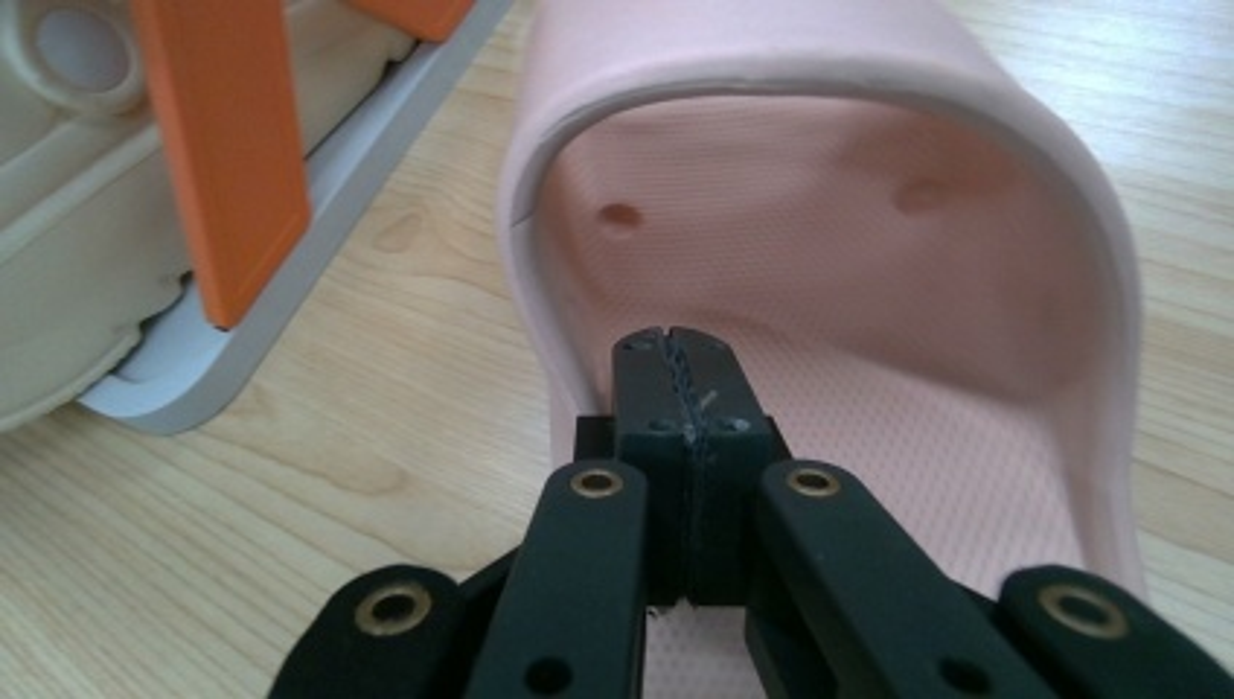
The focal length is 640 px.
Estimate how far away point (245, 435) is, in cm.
16.1
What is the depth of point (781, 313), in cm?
15.4
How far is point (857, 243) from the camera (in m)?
0.152
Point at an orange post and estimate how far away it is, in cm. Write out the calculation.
Position in the image: (216, 56)
Endpoints: (170, 167), (298, 138)
Span in pixels = √((298 − 170)² + (167 − 138)²) = 131 px
Physical span ≈ 3.0 cm
Distance from the camera = focal length × physical span ÷ span in pixels = 640 × 3.0 ÷ 131 = 14.7 cm
